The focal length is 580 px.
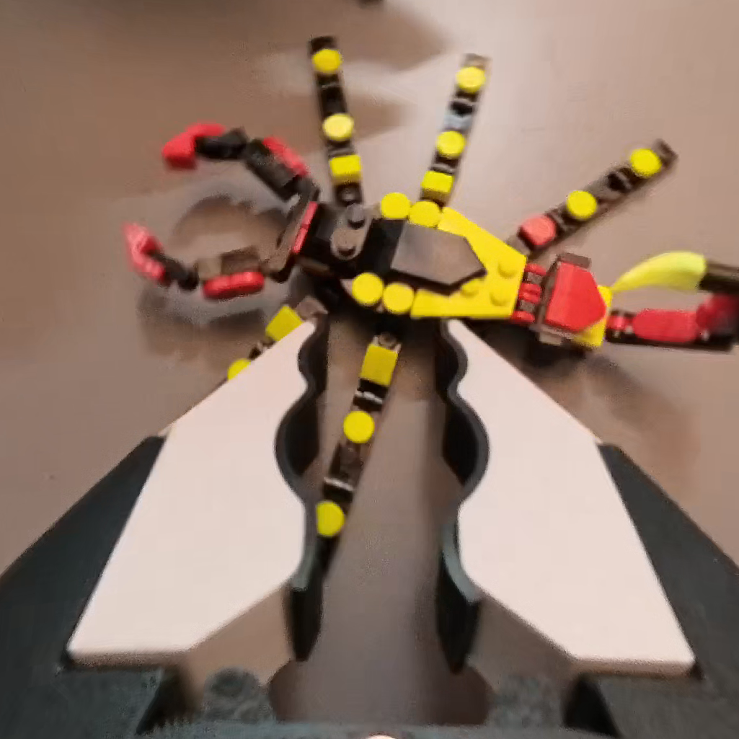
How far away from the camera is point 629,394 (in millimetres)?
156

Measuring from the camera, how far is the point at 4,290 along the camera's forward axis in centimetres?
17.0

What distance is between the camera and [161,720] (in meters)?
0.06

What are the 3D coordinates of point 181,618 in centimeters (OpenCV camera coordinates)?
(-2.1, 2.9, 6.7)

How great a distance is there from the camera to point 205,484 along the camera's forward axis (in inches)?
3.36

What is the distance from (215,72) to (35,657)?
0.18 m

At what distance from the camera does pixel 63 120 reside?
0.18m

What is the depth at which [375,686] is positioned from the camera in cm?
13.9

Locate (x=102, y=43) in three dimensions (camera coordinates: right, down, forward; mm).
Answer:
(-86, -105, 193)

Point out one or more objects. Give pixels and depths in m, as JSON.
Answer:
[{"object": "brick scorpion", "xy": [435, 262], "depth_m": 0.145}]

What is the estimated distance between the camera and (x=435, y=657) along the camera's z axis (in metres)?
0.14

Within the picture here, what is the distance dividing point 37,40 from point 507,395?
195mm

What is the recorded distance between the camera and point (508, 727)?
56 millimetres
